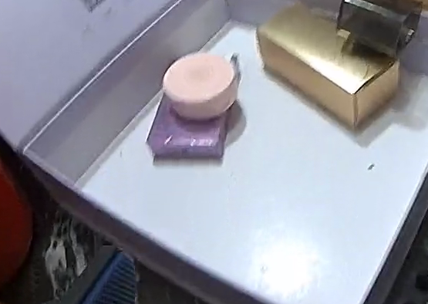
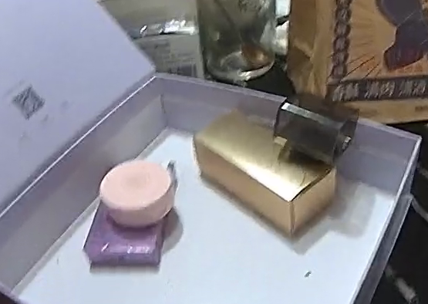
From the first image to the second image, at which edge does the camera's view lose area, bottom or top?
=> bottom
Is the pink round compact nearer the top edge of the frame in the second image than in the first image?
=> no
